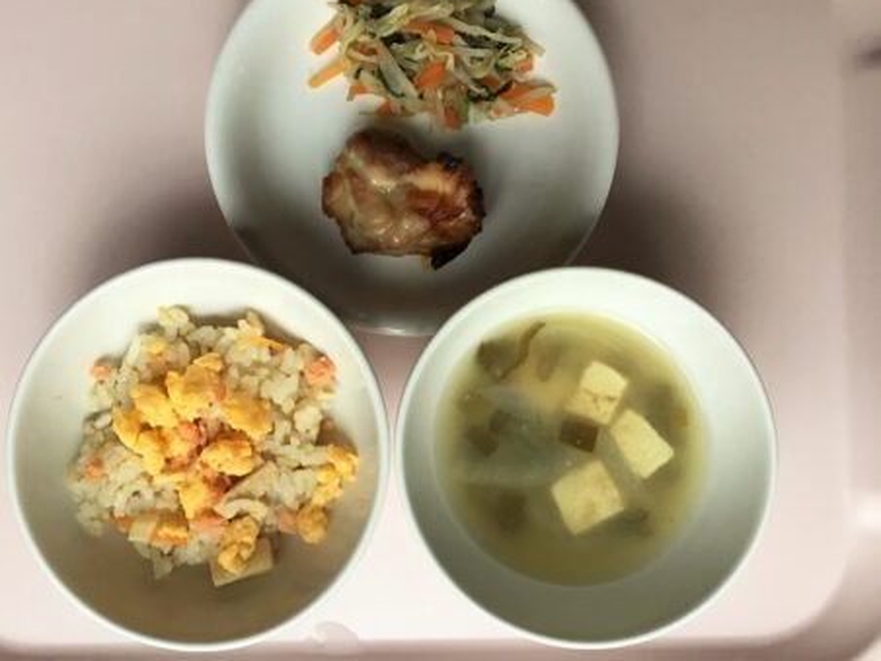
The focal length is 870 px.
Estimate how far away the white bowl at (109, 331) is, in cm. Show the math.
Edge pixels: (199, 259), (199, 647)
True size ≈ 14.1 cm
Apparent size = 647 - 259 = 388 px
Depth = focal length · true size / apparent size = 870 · 14.1 / 388 = 31.6 cm
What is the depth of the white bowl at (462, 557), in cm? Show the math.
Edge pixels: (398, 456), (777, 456)
True size ≈ 13.9 cm
Apparent size = 777 - 398 = 379 px
Depth = focal length · true size / apparent size = 870 · 13.9 / 379 = 31.9 cm
